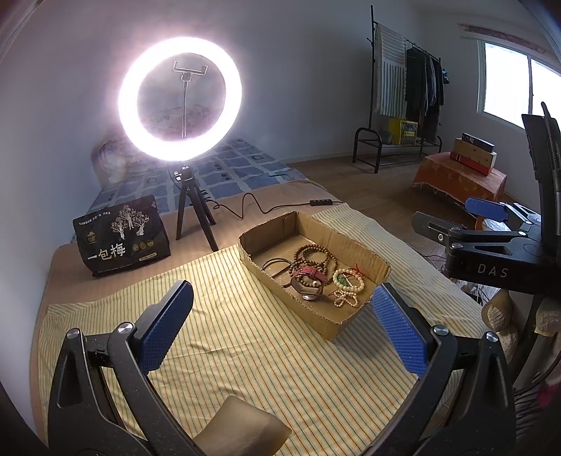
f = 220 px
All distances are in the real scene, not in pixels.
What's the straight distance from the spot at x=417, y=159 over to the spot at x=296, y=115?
1.71 metres
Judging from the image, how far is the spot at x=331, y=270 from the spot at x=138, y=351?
0.40 metres
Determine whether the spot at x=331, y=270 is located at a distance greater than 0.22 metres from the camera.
Yes
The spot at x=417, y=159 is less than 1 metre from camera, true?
No
